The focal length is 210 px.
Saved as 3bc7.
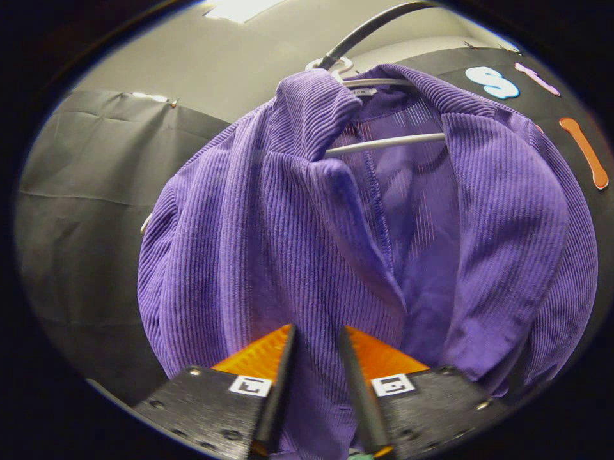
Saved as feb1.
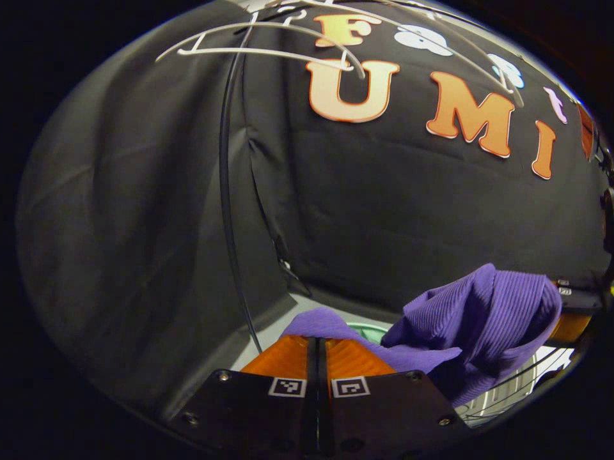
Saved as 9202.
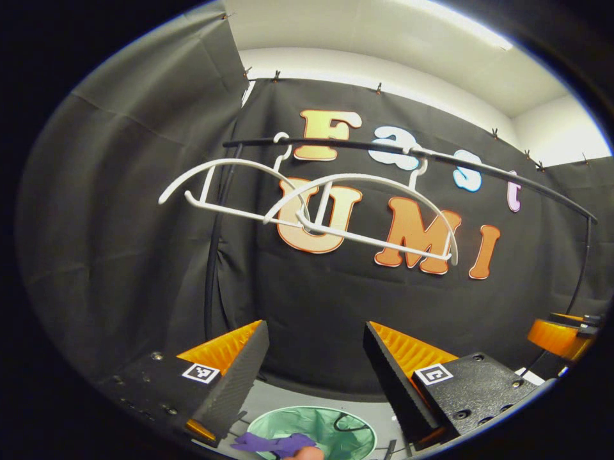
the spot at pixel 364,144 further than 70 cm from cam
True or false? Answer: false
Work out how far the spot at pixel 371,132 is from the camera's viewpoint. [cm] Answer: I'd estimate 80.8 cm.
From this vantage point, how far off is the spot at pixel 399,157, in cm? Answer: Somewhere near 75.7 cm.
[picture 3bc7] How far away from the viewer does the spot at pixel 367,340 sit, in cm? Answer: Depth: 9.5 cm.
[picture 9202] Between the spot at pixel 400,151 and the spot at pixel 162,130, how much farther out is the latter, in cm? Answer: The gap is 16.4 cm.
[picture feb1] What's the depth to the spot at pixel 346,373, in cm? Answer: I'd say 7.3 cm.
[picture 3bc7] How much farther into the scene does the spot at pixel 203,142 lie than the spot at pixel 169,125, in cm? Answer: It's 14.7 cm deeper.
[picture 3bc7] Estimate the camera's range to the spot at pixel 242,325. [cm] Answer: It's 10.0 cm away.
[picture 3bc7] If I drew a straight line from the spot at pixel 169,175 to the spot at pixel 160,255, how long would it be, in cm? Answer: It comes to 64.6 cm.
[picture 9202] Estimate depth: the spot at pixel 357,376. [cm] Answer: Somewhere near 79.4 cm.
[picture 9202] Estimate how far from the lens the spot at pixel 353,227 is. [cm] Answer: Roughly 81.3 cm.
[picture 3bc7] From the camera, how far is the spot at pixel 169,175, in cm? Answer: About 58.9 cm.
